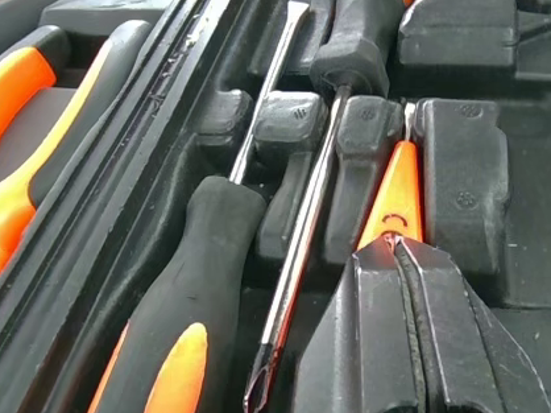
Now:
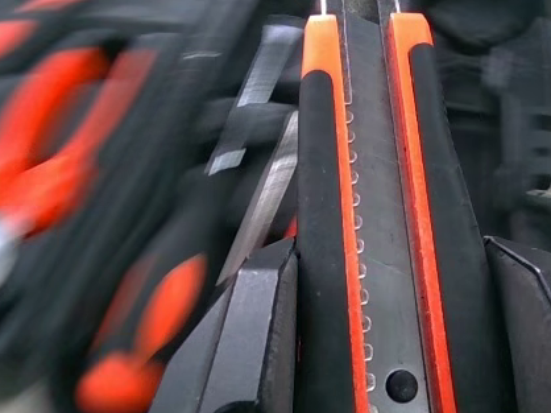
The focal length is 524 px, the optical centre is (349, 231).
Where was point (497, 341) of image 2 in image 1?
on the gripper
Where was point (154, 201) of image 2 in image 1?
[149, 233]
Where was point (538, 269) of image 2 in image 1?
on the gripper
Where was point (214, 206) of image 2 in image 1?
[238, 234]
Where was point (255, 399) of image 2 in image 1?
on the gripper
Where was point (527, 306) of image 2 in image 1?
on the gripper
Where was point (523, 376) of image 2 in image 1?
on the gripper
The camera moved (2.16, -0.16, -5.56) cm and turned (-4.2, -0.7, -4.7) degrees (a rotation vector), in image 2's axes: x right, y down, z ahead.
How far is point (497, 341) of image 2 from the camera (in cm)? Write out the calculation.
Match in image 1: it moves with the camera, so can't triangulate
Depth ≈ 8.2 cm
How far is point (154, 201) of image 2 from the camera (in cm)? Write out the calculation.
Match in image 1: (149, 233)
Lens distortion: small
Corrected for the turn = (149, 233) rotated by (4.2, 0.7, 4.7) degrees = (158, 179)
Shift in y = 179 − 201 = -22 px
Pixels from centre = 179 − 231 = -52 px
Depth = (focal length × move down − pixels from centre × move ahead) / shift = (524 × (-0.16) − (-52) × (-5.56)) / (-22) = (-83.84 − 289.12) / (-22) = -372.96 / (-22) = 17.0 cm
